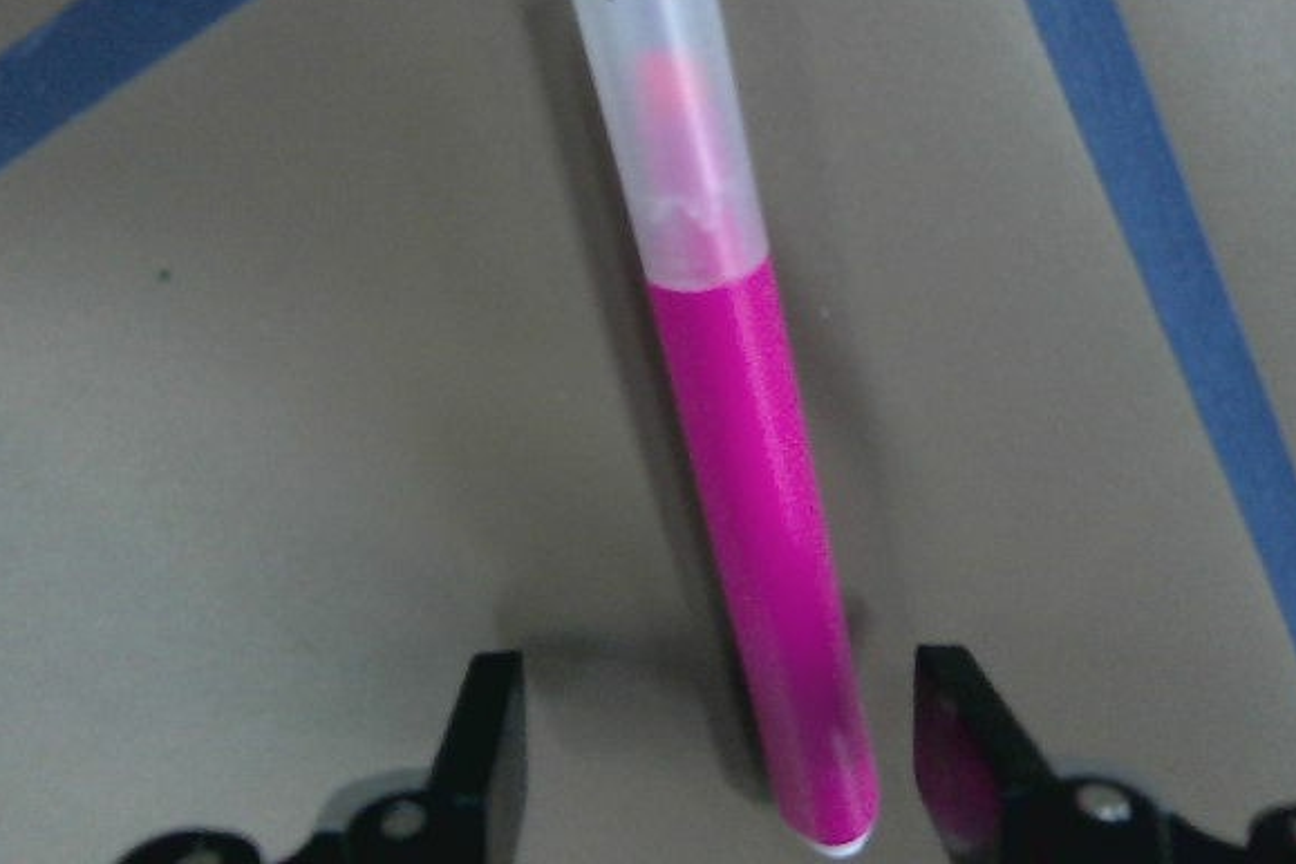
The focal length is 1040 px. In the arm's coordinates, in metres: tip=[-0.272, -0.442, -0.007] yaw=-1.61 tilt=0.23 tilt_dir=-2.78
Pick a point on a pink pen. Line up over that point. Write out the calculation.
Pink pen: at (744, 437)
Spot straight below the gripper: (716, 699)
Error right in the image ~ 0.001 m
Error up in the image ~ 0.051 m
Image right, in the arm's axes = (cos(yaw), sin(yaw)) = (cos(-1.61), sin(-1.61)) = (-0.039, -0.999)
Image up, in the arm's axes = (-sin(yaw), cos(yaw)) = (0.999, -0.039)
Move = error right * image right + error up * image up = 0.001 * (-0.039, -0.999) + 0.051 * (0.999, -0.039) = (0.051, -0.003) m
Goal = tip + move = (-0.272, -0.442) + (0.051, -0.003) = (-0.221, -0.445) m
Distance to move = sqrt(0.051**2 + (-0.003)**2) = 0.051 m
Already lined up (within 0.02 m)? 0.051 >= 0.02, so no
